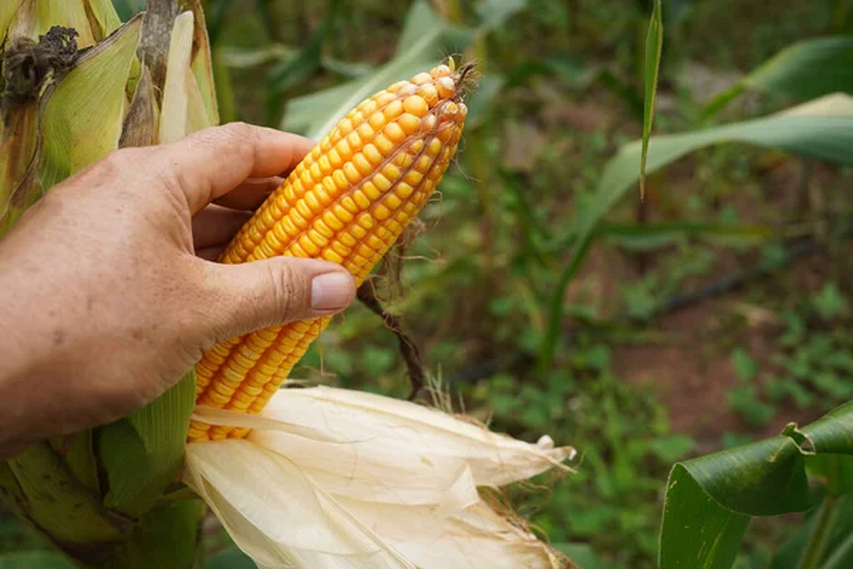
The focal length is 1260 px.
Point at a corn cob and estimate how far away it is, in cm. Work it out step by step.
Location: (337, 222)
Edge pixels: (189, 438), (451, 60)
Apparent size = √((451 - 189)² + (438 - 60)²) = 460 px
Physical size ≈ 17.5 cm
Distance from the camera = focal length · physical size / apparent size = 1260 · 17.5 / 460 = 47.9 cm
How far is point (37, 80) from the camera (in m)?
0.44
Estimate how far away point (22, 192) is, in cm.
45.2
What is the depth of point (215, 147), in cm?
47.5
